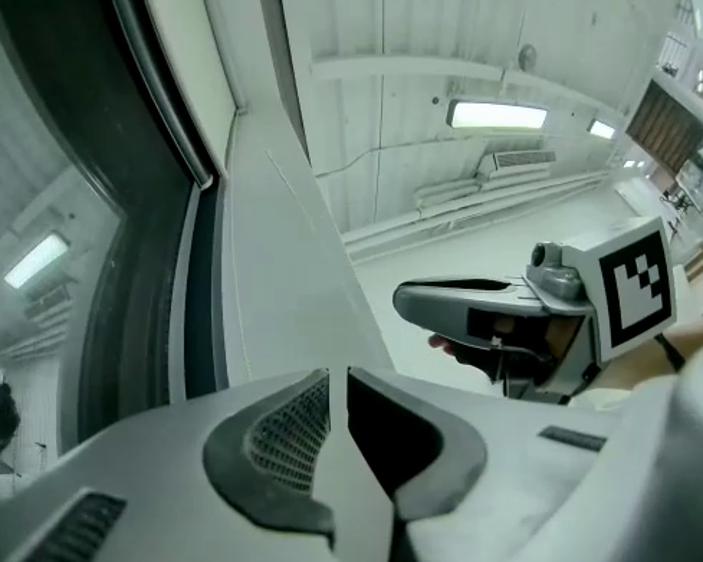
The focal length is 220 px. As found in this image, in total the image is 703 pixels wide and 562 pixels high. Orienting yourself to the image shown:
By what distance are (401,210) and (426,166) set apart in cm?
60.0

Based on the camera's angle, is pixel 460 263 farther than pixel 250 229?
Yes

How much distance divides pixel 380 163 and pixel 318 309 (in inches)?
73.43

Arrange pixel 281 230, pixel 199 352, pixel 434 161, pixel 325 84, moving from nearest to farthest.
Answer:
pixel 199 352
pixel 281 230
pixel 325 84
pixel 434 161

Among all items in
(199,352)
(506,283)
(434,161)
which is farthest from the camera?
(434,161)

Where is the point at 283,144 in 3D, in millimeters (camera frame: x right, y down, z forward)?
(-214, -433, 594)

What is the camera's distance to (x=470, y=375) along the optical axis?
5.544ft

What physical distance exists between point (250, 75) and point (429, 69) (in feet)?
3.57

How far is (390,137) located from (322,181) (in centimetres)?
70.2

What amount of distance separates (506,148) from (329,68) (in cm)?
237.8

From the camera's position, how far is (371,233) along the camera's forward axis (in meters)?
2.16

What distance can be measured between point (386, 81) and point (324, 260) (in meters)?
1.62

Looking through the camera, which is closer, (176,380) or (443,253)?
(176,380)

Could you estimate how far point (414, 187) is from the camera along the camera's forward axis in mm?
2188

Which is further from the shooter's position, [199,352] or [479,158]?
[479,158]

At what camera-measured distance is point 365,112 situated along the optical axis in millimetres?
1354

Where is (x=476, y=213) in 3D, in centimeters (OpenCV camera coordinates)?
(141.7, -74.3, 219.4)

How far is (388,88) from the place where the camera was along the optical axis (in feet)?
4.03

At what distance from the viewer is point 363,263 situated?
239.3cm

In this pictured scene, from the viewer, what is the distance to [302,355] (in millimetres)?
300

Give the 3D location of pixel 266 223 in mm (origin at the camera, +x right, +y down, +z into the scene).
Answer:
(-177, -119, 424)

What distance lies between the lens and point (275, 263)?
0.38 meters

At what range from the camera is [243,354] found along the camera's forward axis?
303 millimetres
